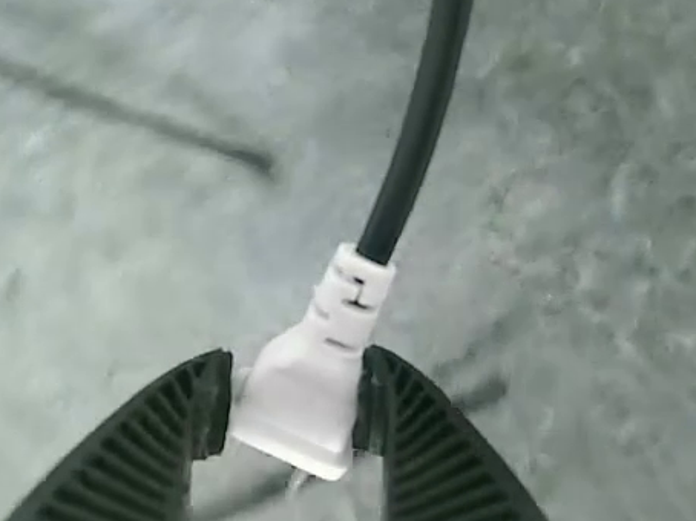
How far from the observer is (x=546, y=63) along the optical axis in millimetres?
179

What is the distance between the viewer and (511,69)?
181mm

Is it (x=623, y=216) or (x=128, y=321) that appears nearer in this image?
(x=623, y=216)

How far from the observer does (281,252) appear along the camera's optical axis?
195mm

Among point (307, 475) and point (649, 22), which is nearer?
point (649, 22)

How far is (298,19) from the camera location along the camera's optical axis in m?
0.188

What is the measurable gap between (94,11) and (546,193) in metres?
0.136

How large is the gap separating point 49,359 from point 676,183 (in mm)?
184

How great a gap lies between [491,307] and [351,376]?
0.239 feet

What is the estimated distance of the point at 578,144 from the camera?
18.0cm

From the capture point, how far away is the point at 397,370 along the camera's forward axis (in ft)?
0.409

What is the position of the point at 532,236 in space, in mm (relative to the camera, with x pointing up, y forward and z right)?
(6, 184, 49)

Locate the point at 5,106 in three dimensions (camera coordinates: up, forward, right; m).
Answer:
(0.046, 0.204, -0.102)

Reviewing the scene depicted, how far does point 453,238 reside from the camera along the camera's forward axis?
7.36 inches

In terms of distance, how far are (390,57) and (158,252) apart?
8.6 centimetres

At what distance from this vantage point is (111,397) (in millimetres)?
208

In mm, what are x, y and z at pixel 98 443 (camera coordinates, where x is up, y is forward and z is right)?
(-26, 99, -36)

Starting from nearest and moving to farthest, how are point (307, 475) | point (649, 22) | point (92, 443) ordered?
point (92, 443) < point (649, 22) < point (307, 475)

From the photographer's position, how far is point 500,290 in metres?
0.186

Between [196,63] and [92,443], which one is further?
[196,63]

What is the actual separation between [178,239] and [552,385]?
11.2 centimetres

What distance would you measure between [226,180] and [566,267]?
0.315ft

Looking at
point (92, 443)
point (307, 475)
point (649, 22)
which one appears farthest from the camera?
point (307, 475)
